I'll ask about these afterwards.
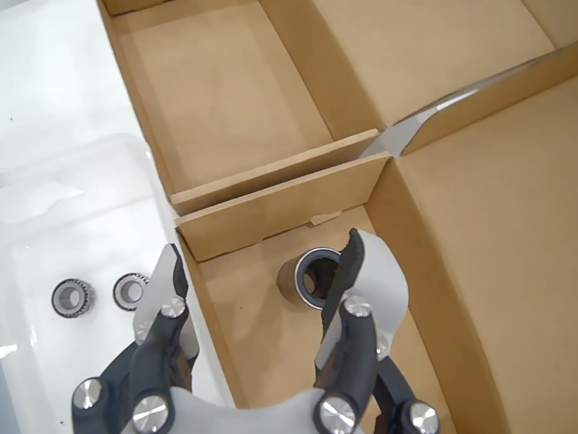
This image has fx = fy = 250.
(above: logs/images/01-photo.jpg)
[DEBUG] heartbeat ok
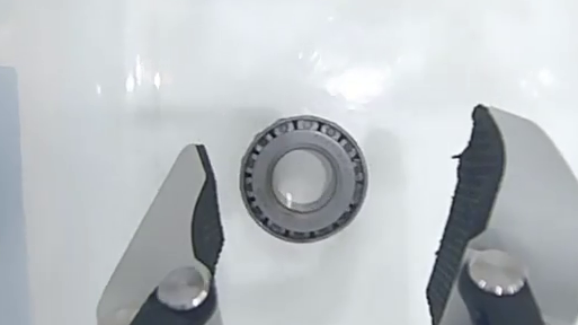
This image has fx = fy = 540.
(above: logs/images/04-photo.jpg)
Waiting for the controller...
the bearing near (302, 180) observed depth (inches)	6.7
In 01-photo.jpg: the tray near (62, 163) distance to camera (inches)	7.2
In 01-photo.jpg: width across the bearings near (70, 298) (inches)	1.5
